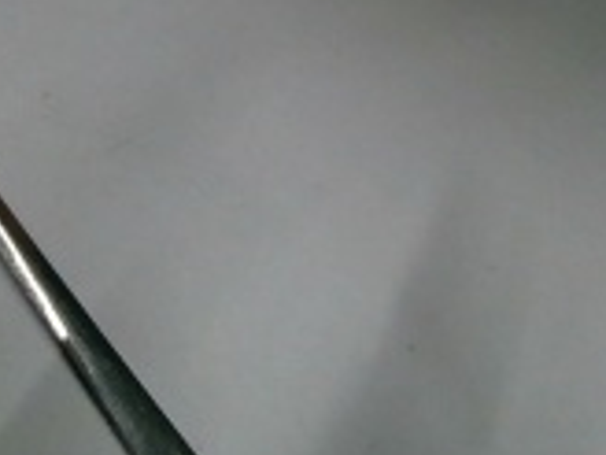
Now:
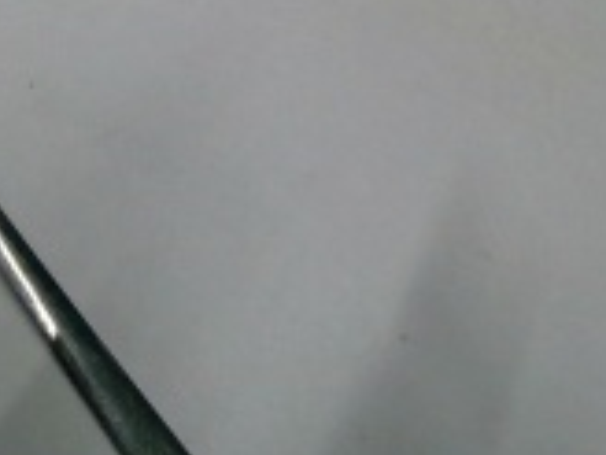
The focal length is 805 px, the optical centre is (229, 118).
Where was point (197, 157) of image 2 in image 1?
[207, 167]
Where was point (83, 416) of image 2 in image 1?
[94, 421]
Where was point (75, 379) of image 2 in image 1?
[86, 384]
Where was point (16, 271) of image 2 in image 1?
[28, 278]
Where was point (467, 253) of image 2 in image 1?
[472, 265]
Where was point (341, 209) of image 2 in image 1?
[348, 220]
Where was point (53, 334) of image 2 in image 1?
[64, 339]
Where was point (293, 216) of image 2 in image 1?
[301, 227]
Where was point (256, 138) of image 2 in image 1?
[265, 150]
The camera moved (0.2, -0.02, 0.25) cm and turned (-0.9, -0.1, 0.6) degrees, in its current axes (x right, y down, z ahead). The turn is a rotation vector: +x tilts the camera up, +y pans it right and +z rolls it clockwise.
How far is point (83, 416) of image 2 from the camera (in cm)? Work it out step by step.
Match in image 1: (94, 421)
Lens distortion: small
With the camera's turn undone = (94, 421) rotated by (0.9, 0.1, -0.6) degrees = (99, 408)
Shift in x = 99 - 83 = 16 px
Pixels from centre = 99 - 229 = -130 px
Depth = (focal length * move right - pixels from centre * move ahead) / shift = (805 * 0.2 - (-130) * 0.25) / 16 = (161 - (-32.5)) / 16 = 193.5 / 16 = 12.1 cm
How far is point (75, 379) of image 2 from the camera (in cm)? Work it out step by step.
Match in image 1: (86, 384)
Lens distortion: small
With the camera's turn undone = (86, 384) rotated by (0.9, 0.1, -0.6) degrees = (91, 371)
Shift in x = 91 - 75 = 16 px
Pixels from centre = 91 - 229 = -138 px
Depth = (focal length * move right - pixels from centre * move ahead) / shift = (805 * 0.2 - (-138) * 0.25) / 16 = (161 - (-34.5)) / 16 = 195.5 / 16 = 12.2 cm
